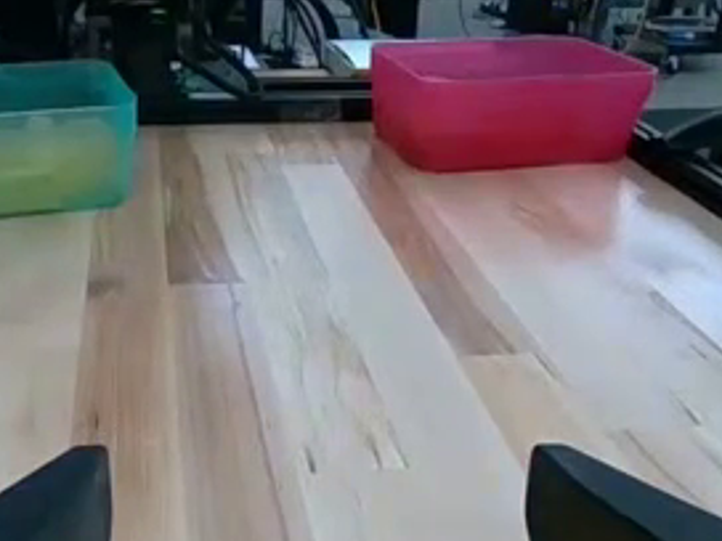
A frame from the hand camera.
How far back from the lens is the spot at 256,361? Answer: ~39.1 cm
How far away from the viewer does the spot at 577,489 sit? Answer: ~9.4 cm
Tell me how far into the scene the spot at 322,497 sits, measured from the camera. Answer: ~31.2 cm
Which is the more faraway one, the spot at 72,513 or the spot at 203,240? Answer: The spot at 203,240
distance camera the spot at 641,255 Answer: ~53.4 cm
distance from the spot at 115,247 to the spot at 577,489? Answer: ~42.7 cm
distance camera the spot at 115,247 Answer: ~48.6 cm
